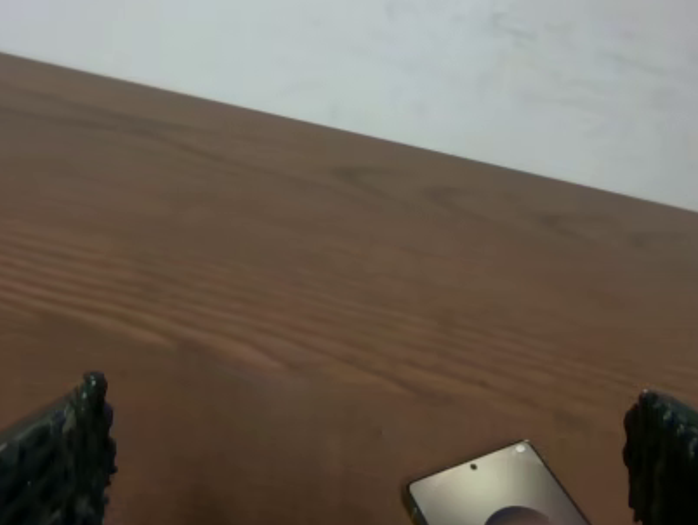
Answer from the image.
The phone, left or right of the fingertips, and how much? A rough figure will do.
0.05 m right
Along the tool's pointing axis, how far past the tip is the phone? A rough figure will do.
roughly 0.11 m
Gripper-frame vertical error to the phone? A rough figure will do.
0.16 m down
